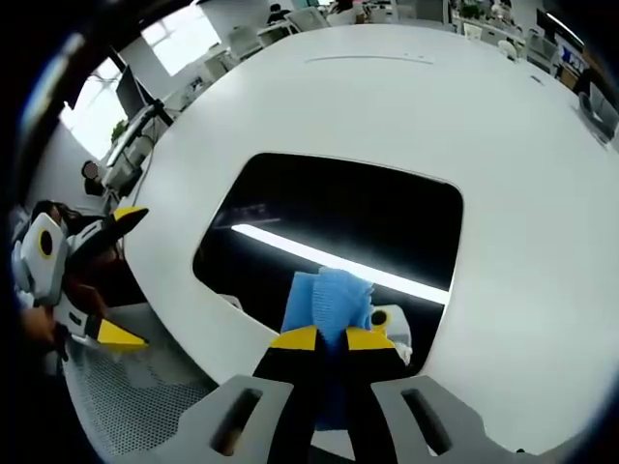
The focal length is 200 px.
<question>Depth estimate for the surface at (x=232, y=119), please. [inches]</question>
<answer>Approximately 12.2 in.</answer>
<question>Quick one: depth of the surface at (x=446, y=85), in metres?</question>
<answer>Somewhere near 0.212 m.</answer>
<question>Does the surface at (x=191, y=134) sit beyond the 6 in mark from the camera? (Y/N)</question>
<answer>Y.</answer>
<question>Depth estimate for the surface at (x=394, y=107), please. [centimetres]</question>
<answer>Roughly 21.0 cm.</answer>
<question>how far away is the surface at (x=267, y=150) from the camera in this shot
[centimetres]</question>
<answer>The camera is 23.2 cm from the surface at (x=267, y=150).</answer>
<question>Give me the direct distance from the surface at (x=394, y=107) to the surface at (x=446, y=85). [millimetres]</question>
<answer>The distance is about 135 mm.</answer>
